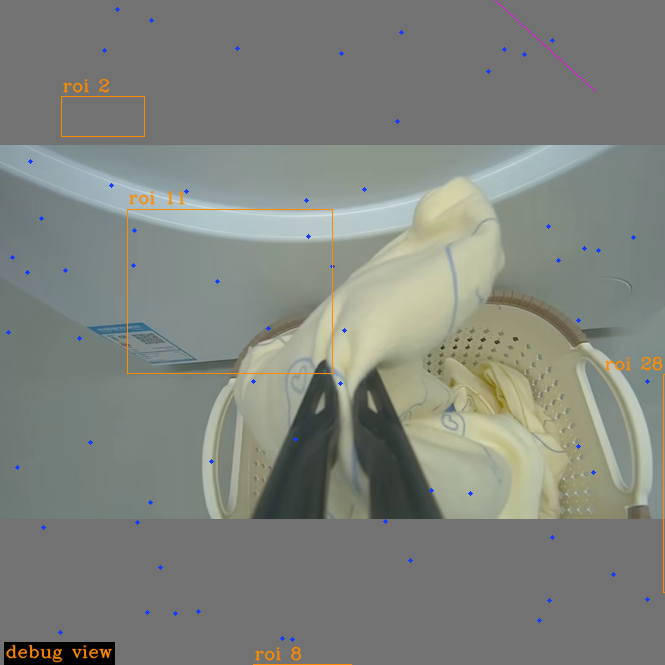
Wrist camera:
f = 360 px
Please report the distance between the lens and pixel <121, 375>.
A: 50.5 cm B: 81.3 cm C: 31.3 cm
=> A
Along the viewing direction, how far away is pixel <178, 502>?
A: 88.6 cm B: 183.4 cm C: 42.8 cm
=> C
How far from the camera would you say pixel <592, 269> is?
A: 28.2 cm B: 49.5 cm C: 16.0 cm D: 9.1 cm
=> A
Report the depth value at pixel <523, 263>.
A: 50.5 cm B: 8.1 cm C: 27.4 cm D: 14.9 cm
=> C
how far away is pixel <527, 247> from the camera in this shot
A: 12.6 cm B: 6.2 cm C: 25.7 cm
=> C
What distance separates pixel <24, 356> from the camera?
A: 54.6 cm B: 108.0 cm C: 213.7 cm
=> A
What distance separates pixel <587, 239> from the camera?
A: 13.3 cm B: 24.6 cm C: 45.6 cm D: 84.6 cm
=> B
